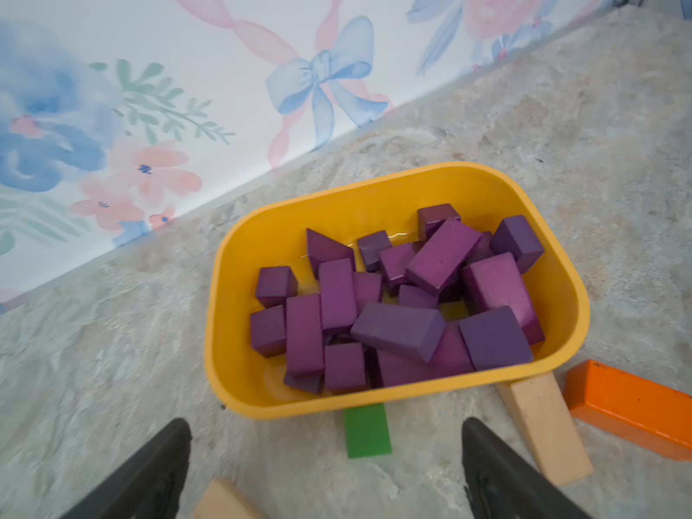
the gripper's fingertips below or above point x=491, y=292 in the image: below
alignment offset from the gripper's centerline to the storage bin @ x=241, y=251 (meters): left: 0.076, down: 0.020
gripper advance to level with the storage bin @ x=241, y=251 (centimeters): 17.2
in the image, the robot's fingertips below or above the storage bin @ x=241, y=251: below
